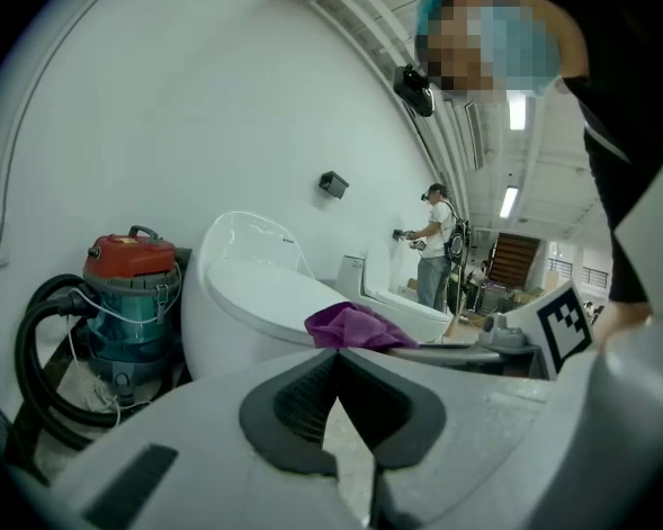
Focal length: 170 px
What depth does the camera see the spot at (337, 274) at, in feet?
About 4.5 feet from the camera.

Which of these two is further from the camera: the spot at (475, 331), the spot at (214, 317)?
The spot at (475, 331) is further away.

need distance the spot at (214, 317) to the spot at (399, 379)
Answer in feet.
approx 1.0 feet

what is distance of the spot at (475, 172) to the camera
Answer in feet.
It's about 7.6 feet away.

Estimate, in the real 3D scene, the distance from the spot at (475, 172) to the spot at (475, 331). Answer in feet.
It comes to 10.7 feet.

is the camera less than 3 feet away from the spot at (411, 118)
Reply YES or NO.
NO.

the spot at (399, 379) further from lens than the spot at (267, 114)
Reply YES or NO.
NO.

